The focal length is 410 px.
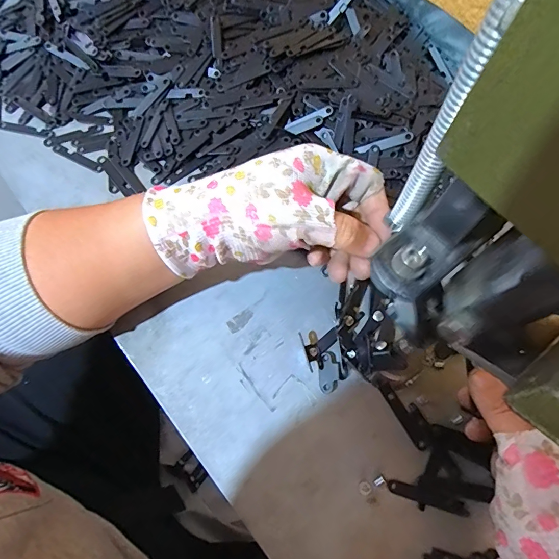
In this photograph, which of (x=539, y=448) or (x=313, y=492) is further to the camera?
(x=313, y=492)

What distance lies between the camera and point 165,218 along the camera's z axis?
24.1 cm

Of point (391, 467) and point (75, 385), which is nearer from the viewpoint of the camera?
point (391, 467)

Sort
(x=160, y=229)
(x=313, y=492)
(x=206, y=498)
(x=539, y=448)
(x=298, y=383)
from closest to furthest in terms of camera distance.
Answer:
1. (x=539, y=448)
2. (x=160, y=229)
3. (x=313, y=492)
4. (x=298, y=383)
5. (x=206, y=498)

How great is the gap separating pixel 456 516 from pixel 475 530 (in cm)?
1.4

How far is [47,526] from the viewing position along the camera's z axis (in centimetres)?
25.8

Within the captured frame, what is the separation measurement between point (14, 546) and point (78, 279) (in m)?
0.15

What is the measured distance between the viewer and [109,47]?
1.242 ft

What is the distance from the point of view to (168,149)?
1.147 feet

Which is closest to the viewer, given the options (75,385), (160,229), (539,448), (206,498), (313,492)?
(539,448)

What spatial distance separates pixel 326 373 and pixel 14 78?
0.39 metres

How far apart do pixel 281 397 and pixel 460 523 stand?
0.14 m

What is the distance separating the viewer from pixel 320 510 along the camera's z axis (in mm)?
266

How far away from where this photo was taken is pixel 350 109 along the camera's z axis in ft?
1.11

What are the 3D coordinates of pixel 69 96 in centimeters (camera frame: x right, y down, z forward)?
(-19.3, -16.9, 37.3)

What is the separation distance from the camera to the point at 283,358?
30.2 centimetres

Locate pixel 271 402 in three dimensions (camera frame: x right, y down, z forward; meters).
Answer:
(-0.006, 0.088, 0.290)

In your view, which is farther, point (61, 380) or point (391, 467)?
point (61, 380)

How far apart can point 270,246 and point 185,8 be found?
0.29m

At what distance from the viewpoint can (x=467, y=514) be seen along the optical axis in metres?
0.27

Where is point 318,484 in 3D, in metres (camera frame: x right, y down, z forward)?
(0.026, 0.136, 0.270)

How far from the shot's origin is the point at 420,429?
28.6 cm

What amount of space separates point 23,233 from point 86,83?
0.20 m
